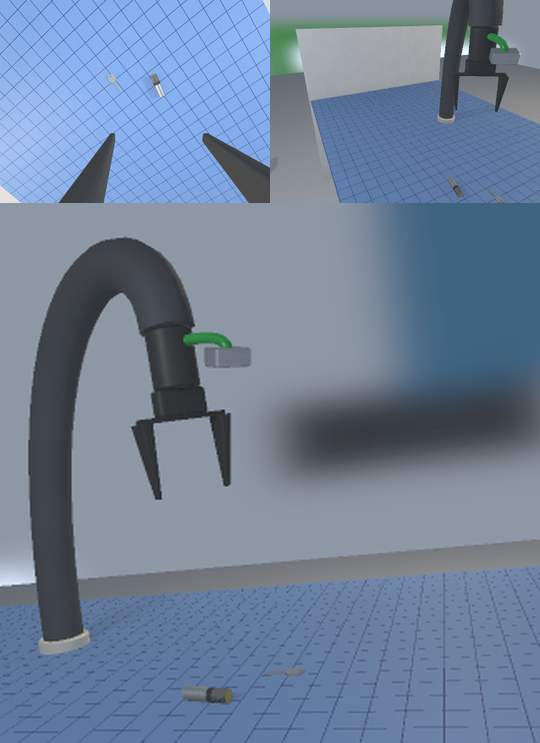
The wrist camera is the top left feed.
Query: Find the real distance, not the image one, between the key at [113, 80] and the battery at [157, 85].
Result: roughly 12.3 cm
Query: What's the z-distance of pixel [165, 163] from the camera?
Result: roughly 47.8 cm
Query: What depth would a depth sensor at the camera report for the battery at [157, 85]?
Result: roughly 39.4 cm
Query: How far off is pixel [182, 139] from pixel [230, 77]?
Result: roughly 22.4 cm
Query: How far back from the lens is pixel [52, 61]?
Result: roughly 39.9 cm
